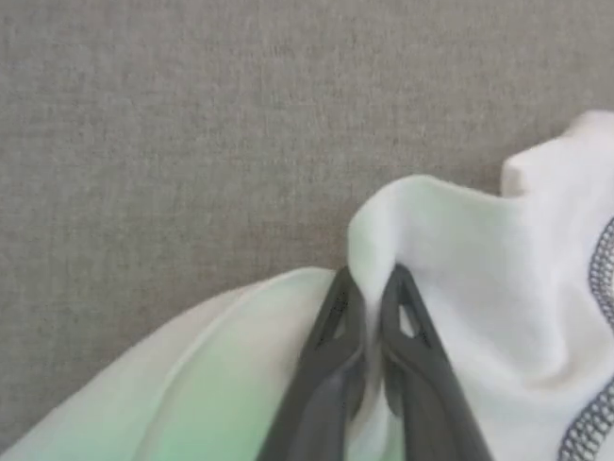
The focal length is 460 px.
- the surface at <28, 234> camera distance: 14.4 cm
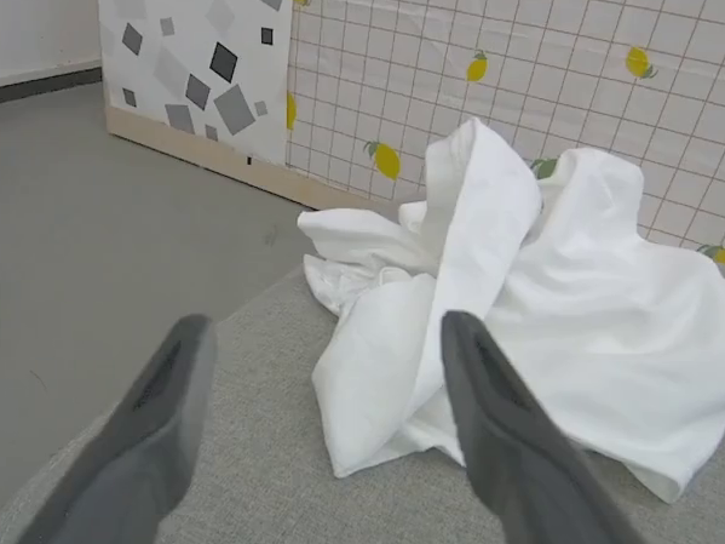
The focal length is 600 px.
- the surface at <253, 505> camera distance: 24.4 cm
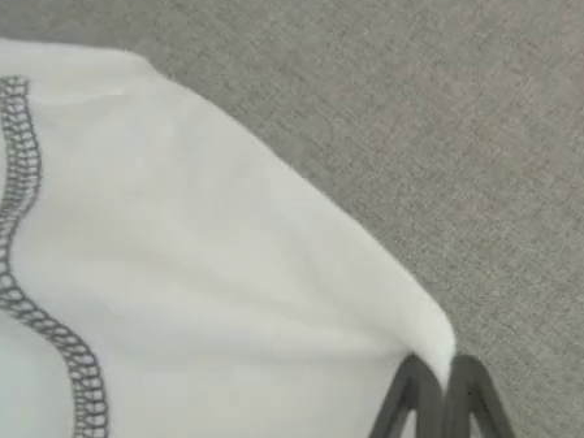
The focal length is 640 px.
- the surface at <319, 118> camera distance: 17.7 cm
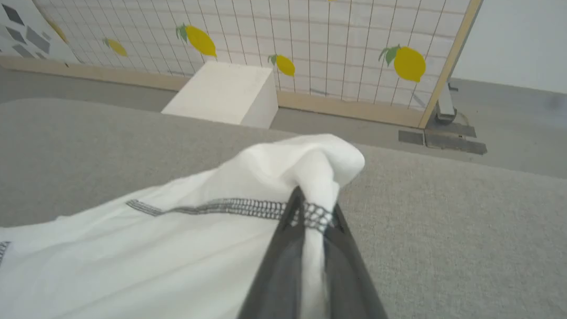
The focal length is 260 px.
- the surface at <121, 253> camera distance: 17.7 cm
